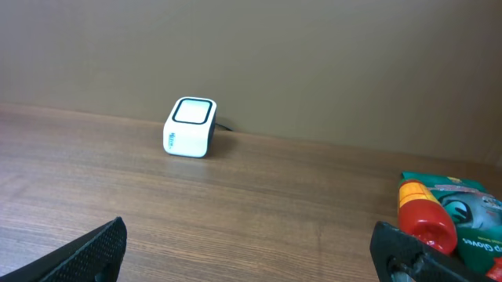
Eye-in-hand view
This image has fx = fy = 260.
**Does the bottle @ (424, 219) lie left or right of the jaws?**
Right

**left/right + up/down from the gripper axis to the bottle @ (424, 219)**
Right: 8.5 in, then down: 5.8 in

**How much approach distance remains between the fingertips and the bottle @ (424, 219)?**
6.7 in

